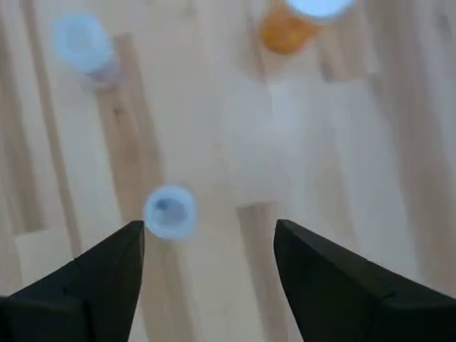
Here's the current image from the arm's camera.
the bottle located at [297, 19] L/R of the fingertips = Right.
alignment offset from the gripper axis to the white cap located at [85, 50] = Left: 7.0 centimeters / up: 6.1 centimeters.
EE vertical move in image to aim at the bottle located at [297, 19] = Up.
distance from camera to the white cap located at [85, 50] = 19.8 centimeters.
